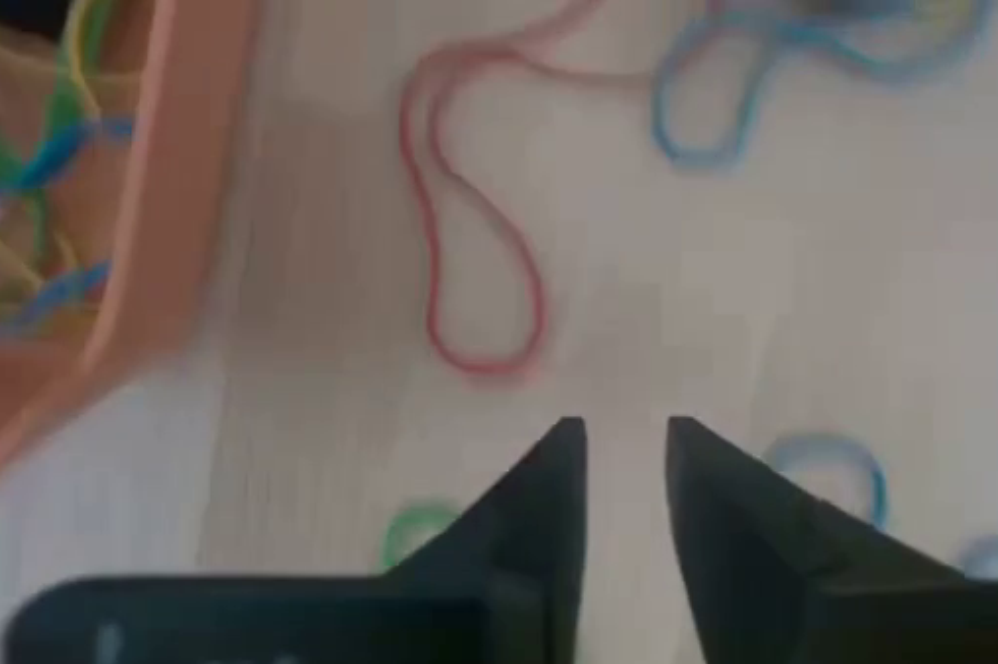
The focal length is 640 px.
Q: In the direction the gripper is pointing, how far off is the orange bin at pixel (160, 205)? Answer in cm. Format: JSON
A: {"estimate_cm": 2.8}
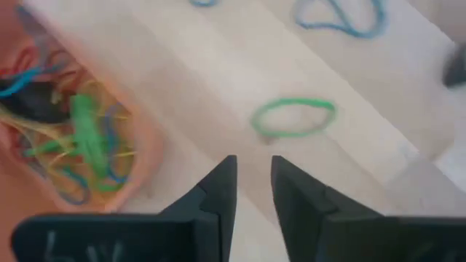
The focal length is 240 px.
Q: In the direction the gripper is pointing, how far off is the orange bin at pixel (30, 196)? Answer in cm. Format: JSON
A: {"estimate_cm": 7.8}
